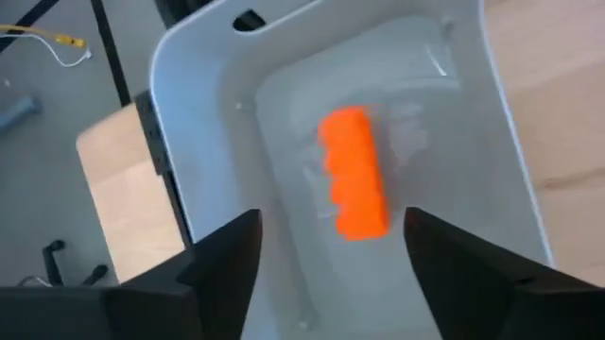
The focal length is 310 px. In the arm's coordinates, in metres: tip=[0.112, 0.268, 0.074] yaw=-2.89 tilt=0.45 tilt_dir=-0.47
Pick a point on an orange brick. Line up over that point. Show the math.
Orange brick: pixel (354, 185)
Spot straight below the gripper: (360, 204)
Gap right in the image ~ -0.003 m
Gap up in the image ~ 0.010 m
Image right, in the arm's axes = (cos(yaw), sin(yaw)) = (cos(-2.89), sin(-2.89)) = (-0.969, -0.249)
Image up, in the arm's axes = (-sin(yaw), cos(yaw)) = (0.249, -0.969)
Move = gap right * image right + gap up * image up = -0.003 * (-0.969, -0.249) + 0.010 * (0.249, -0.969) = (0.005, -0.009) m
New position = tip + move = (0.112, 0.268) + (0.005, -0.009) = (0.117, 0.259) m
Length of the move = sqrt(0.005**2 + (-0.009)**2) = 0.010 m
Lined up before the move (within 0.02 m)? 0.010 < 0.02, so yes
